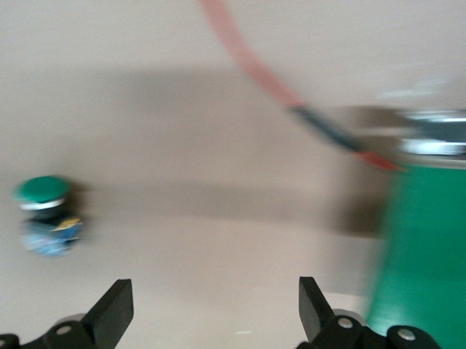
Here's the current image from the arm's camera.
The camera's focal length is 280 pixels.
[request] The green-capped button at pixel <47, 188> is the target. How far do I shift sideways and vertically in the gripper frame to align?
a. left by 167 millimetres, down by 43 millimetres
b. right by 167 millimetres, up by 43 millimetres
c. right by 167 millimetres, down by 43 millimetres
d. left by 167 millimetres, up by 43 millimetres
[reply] d
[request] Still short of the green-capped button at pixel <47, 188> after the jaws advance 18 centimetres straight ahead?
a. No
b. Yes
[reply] a
